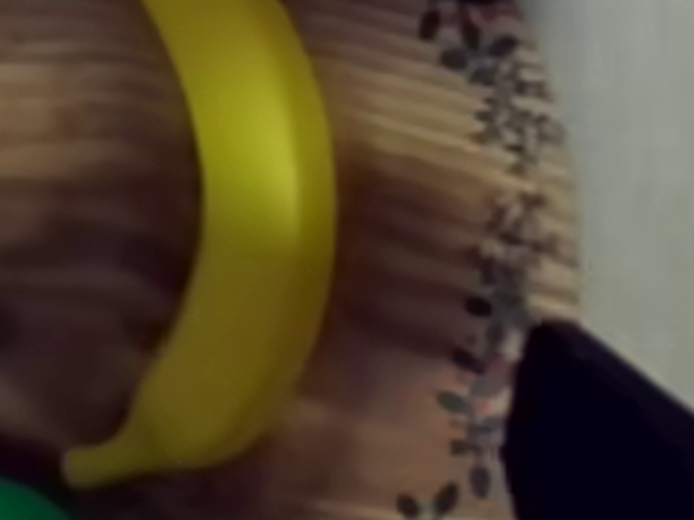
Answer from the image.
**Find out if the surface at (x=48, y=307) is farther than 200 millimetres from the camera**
Yep.

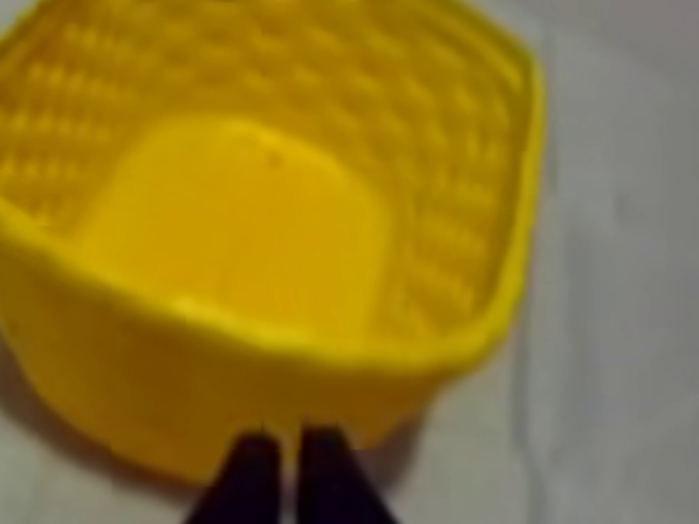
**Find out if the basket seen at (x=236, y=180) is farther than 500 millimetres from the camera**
Nope.

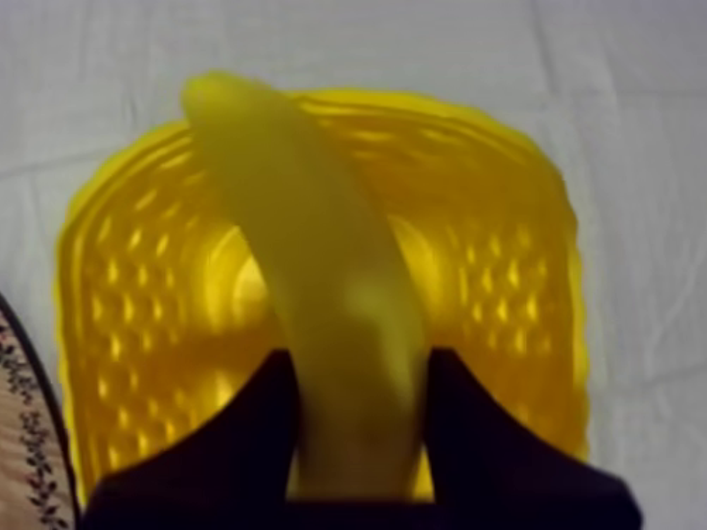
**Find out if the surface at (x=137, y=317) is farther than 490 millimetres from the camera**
Nope.

